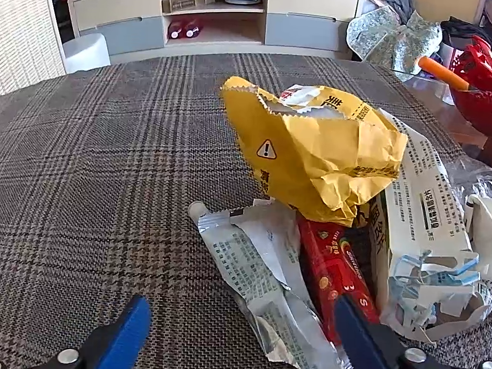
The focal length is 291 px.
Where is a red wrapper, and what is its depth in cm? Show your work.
Location: (332, 267)
Opposite edges: (306, 285), (357, 266)
Size in the image = √((357 - 306)² + (285 - 266)²) = 54 px
Real size ≈ 3.2 cm
Depth = focal length · real size / size in the image = 291 · 3.2 / 54 = 17.2 cm
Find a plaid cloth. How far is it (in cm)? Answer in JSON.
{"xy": [32, 200], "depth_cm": 23.1}
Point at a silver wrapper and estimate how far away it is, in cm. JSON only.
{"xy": [267, 286], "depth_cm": 15.6}
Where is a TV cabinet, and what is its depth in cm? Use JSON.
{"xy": [215, 8], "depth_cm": 115.1}
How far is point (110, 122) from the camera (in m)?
0.304
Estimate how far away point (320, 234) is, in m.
0.175
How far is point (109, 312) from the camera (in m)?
0.174
